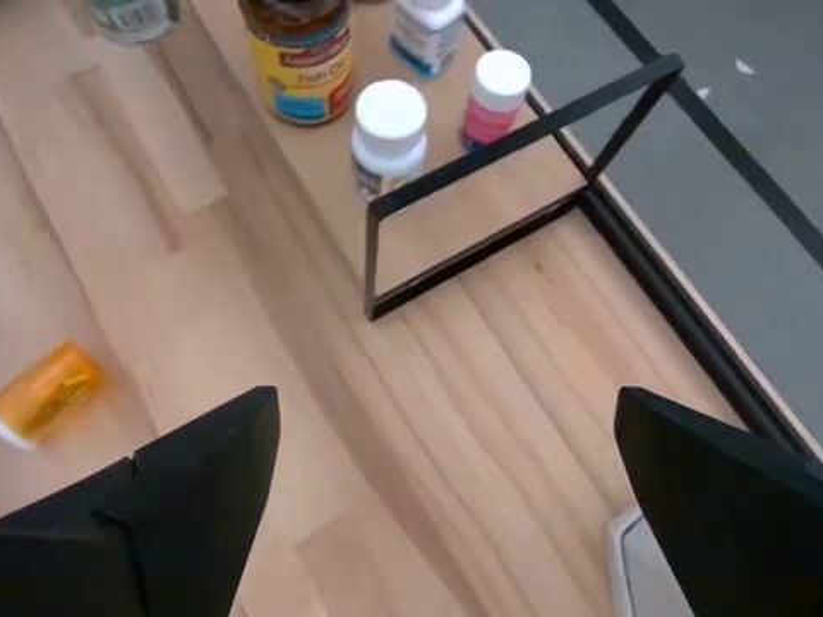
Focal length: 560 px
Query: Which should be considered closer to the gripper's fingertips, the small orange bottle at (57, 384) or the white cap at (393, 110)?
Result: the white cap
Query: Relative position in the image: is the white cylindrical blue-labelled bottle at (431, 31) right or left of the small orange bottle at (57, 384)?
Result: right
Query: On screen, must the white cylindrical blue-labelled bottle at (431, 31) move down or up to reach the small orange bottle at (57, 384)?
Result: down
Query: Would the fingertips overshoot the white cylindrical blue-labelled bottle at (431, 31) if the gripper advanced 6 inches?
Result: no
